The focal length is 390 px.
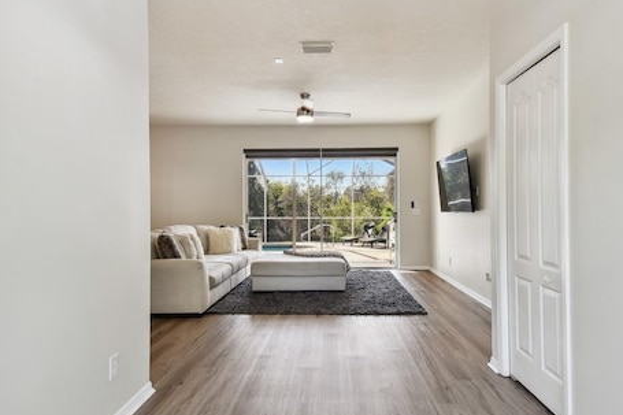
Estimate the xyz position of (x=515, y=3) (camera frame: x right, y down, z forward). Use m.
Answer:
(1.31, -1.31, 2.44)

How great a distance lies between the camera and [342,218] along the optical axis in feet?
25.6

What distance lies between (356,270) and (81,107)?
19.5 ft

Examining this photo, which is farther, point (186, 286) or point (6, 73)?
point (186, 286)

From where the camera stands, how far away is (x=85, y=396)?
72.7 inches

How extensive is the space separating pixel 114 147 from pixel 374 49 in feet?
9.03

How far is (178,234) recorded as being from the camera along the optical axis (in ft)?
16.1

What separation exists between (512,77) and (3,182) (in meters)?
2.75

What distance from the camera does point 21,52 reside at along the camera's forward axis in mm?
1505

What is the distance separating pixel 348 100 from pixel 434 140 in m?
2.17

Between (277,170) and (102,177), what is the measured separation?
574cm

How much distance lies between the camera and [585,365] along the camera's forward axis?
174 centimetres

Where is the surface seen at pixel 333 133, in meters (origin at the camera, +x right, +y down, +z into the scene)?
(0.43, -1.40, 7.34)

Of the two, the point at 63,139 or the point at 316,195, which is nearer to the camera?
the point at 63,139

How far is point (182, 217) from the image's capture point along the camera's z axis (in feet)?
24.9

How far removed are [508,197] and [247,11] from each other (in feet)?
8.17

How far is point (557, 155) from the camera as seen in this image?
6.45 feet

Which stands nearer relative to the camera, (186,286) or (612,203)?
(612,203)

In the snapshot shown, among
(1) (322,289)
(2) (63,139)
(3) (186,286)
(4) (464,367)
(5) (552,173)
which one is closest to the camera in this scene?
(2) (63,139)

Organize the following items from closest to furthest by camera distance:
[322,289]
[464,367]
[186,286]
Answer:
[464,367] → [186,286] → [322,289]

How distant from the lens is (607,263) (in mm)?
1598

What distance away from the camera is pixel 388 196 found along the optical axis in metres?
7.67

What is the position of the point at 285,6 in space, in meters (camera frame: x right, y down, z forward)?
(-0.20, -1.60, 3.10)
